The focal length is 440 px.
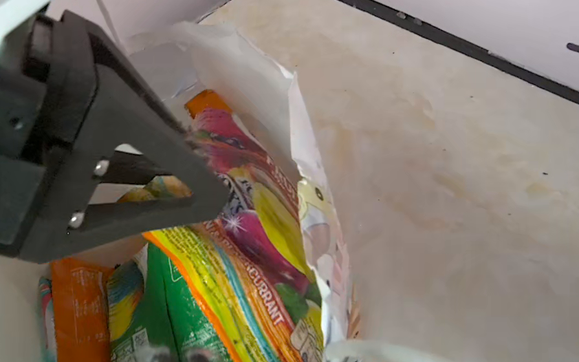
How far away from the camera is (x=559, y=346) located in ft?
1.349

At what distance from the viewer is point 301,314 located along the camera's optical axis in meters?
0.214

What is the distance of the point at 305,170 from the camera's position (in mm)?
204

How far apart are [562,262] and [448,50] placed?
0.269 metres

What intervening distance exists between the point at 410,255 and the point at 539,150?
177 mm

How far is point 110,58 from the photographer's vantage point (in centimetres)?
15.7

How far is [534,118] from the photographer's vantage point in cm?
53.9

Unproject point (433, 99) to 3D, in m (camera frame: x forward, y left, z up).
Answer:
(0.560, -0.159, 0.093)

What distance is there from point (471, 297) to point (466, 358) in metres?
0.050

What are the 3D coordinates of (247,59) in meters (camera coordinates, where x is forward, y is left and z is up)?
(0.244, 0.025, 0.065)

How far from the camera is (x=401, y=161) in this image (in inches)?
20.23

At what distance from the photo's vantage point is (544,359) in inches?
15.97

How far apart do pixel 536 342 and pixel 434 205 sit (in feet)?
0.418

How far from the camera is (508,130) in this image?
0.532 meters

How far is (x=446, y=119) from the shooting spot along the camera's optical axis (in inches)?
21.39

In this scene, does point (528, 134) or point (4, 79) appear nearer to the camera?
point (4, 79)

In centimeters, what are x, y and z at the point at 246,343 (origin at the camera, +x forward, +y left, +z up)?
(21.1, 2.2, -6.9)

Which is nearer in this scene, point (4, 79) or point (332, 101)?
point (4, 79)

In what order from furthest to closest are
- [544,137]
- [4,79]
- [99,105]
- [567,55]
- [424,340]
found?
[567,55] → [544,137] → [424,340] → [99,105] → [4,79]

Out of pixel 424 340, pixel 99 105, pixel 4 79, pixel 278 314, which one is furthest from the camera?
pixel 424 340

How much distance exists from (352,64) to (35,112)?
54.0cm

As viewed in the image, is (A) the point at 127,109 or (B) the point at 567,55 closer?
(A) the point at 127,109

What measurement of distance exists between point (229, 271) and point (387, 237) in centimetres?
27.6
